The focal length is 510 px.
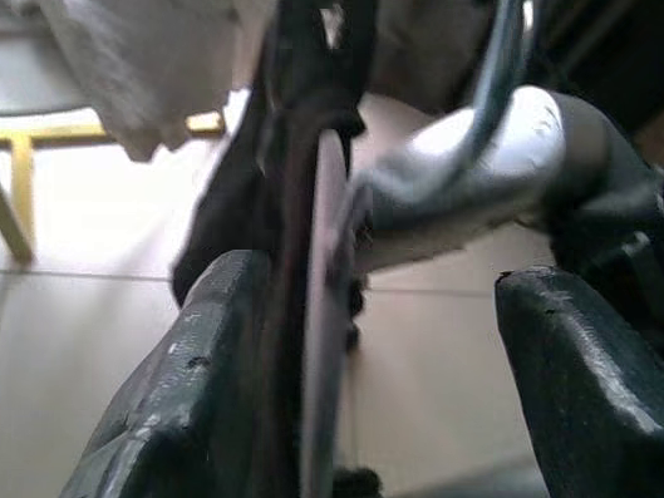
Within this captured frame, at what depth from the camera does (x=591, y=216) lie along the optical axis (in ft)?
0.976

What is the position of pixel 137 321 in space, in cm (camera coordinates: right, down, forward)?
(-32.4, 12.1, 84.4)

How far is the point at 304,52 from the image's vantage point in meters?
0.210

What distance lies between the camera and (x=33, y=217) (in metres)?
0.852

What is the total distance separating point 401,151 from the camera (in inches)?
14.58

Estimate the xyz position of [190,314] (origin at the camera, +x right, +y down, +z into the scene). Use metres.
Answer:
(-0.021, 0.010, 0.075)

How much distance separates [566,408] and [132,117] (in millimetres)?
487

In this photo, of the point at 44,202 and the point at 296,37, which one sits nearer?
the point at 296,37

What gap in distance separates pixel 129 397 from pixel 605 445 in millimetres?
59

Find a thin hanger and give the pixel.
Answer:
(323,341)

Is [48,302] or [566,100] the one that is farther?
[48,302]

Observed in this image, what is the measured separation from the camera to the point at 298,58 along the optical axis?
0.209 metres

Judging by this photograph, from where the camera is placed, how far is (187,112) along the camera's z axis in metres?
0.528

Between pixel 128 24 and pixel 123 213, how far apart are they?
488 mm

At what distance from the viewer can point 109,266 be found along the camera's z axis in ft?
2.831

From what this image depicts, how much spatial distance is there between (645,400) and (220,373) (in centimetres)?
5.2

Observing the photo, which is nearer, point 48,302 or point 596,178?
point 596,178

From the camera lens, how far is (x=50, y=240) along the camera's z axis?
2.796 feet
